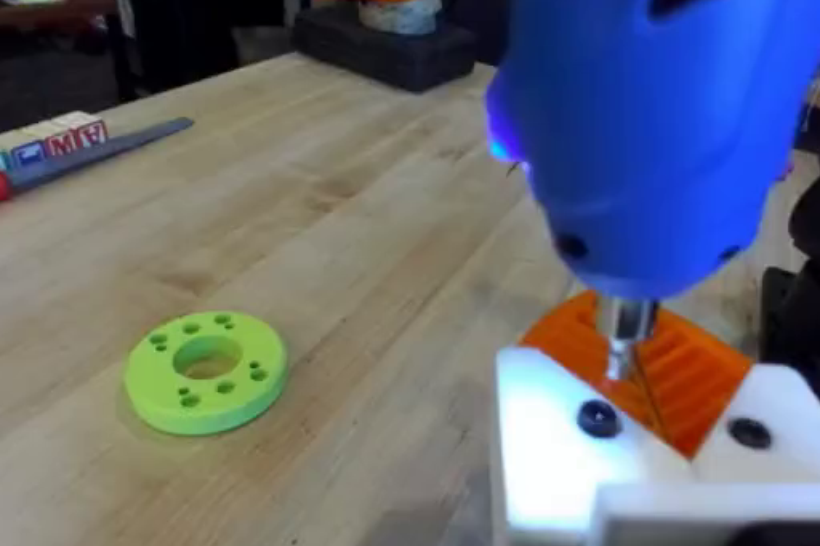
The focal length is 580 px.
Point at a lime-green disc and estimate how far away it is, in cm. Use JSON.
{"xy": [205, 369], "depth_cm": 36.0}
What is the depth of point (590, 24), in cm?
7.3
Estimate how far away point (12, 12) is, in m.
1.163
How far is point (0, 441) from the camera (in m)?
0.306
